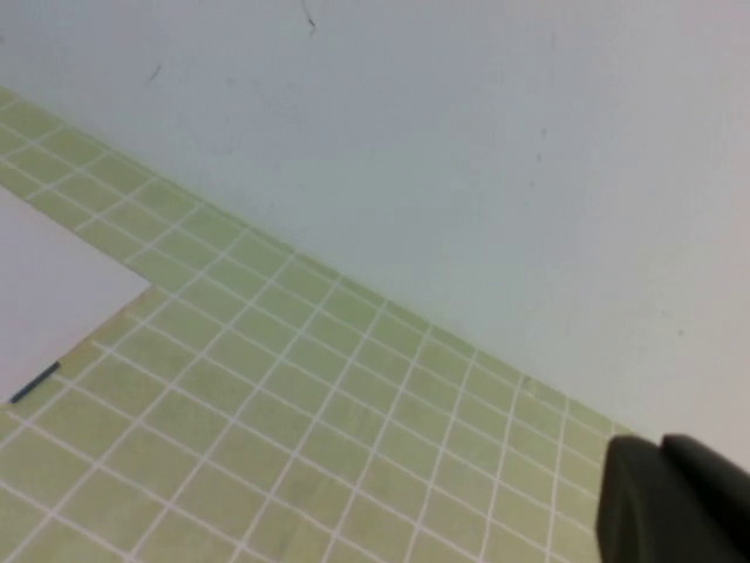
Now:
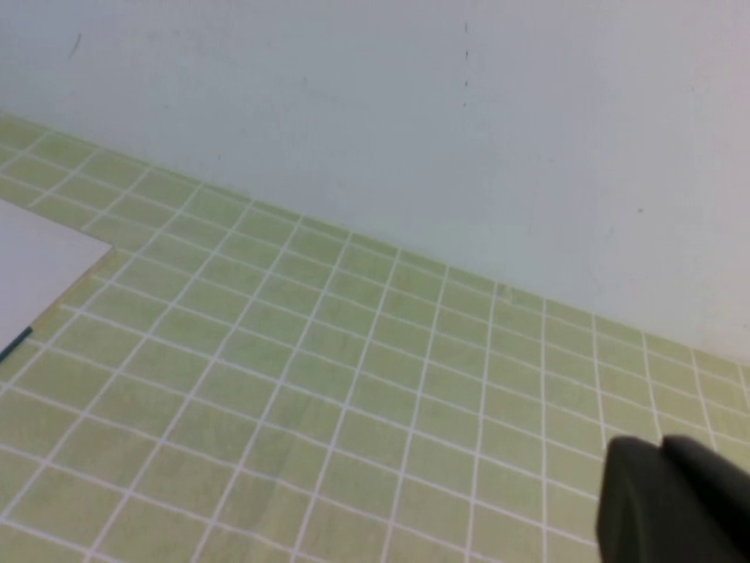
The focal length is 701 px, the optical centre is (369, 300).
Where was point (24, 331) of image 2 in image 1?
[51, 365]
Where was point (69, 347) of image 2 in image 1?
[94, 389]
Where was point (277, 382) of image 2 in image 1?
[291, 454]
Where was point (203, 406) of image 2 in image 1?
[215, 471]
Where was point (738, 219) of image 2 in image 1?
out of view
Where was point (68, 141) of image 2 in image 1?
[125, 164]
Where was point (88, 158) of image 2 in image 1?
[142, 186]
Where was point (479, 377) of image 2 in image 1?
[493, 474]
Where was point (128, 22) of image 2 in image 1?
[205, 64]
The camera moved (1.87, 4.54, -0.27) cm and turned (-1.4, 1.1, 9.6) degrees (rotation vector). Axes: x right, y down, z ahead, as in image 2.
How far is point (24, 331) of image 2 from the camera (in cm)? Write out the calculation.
In image 1: (51, 365)
Lens distortion: small
Corrected for the turn = (51, 365) rotated by (1.4, -1.1, -9.6) degrees = (50, 402)
Disparity in y = 402 - 331 = 71 px
Pixels from centre = 402 - 300 = 102 px
Depth = (focal length * move down - pixels from centre * move ahead) / disparity = (701 * 4.54 - 102 * (-0.27)) / 71 = (3182.54 - (-27.54)) / 71 = 3210.08 / 71 = 45.2 cm
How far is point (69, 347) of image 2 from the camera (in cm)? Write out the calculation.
In image 1: (94, 389)
Lens distortion: small
Corrected for the turn = (94, 389) rotated by (1.4, -1.1, -9.6) degrees = (97, 418)
Disparity in y = 418 - 347 = 71 px
Pixels from centre = 418 - 300 = 118 px
Depth = (focal length * move down - pixels from centre * move ahead) / disparity = (701 * 4.54 - 118 * (-0.27)) / 71 = (3182.54 - (-31.86)) / 71 = 3214.4 / 71 = 45.3 cm
